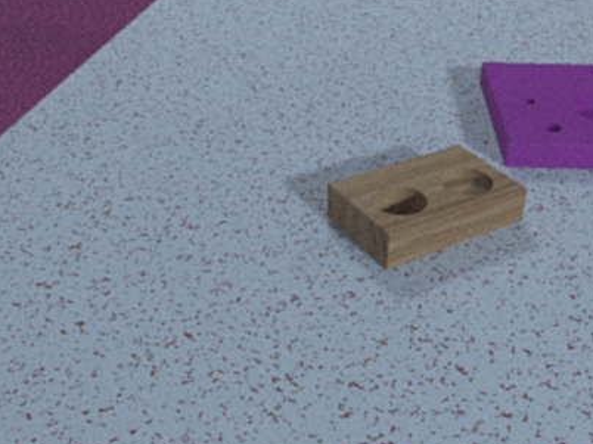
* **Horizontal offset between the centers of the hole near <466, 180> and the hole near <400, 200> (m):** 0.031 metres
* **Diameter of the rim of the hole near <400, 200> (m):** 0.021 metres
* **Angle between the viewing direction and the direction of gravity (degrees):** 57°
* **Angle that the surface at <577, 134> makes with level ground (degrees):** 0°
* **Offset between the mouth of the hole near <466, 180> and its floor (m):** 0.005 metres
